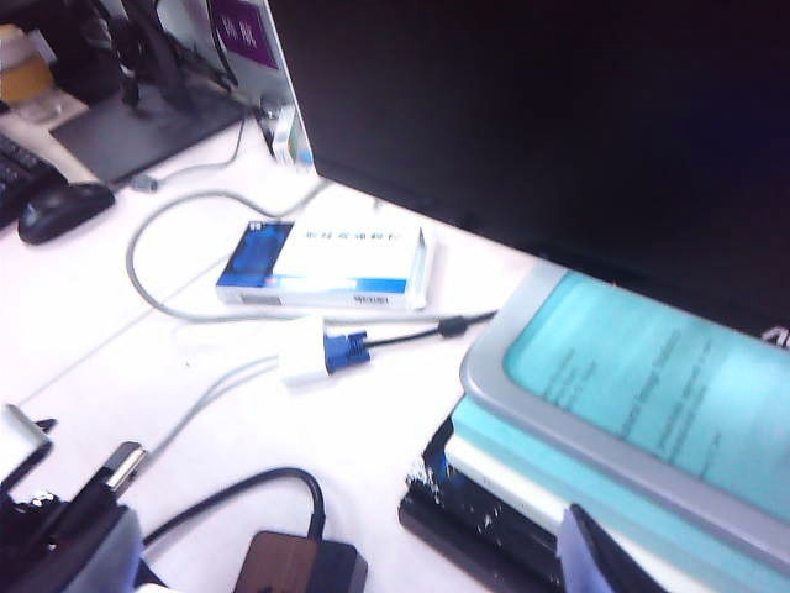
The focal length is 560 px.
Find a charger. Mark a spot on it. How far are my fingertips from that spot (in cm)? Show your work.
Where the fingertips would meet: pixel (349, 513), depth ≈ 9.6 cm
Charger: pixel (284, 562), depth ≈ 35.1 cm
Ahead = object depth - fingertip depth = 35.1 - 9.6 = 25.5 cm
Right of the fingertips ≈ -6.4 cm
Down from the fingertips ≈ 13.0 cm
Straight-line distance = √(ahead² + right² + down²) = √(25.5² + (-6.4)² + 13.0²) = 29.3 cm
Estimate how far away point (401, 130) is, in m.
0.286
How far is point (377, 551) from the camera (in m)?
0.379
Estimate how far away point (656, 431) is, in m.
0.304
